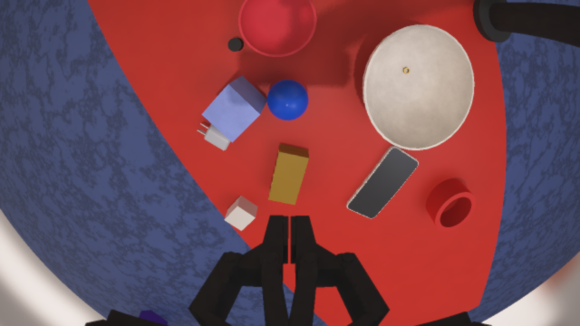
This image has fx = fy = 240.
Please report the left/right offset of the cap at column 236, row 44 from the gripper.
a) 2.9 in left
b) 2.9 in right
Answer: a) 2.9 in left
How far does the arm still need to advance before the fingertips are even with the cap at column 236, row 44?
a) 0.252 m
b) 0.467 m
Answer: a) 0.252 m
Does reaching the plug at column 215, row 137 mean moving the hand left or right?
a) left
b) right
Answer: a) left
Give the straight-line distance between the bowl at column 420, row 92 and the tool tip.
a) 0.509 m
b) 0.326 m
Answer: b) 0.326 m
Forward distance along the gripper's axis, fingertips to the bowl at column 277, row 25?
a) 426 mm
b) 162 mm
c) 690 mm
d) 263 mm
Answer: d) 263 mm
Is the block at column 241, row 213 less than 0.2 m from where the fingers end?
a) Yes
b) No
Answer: b) No
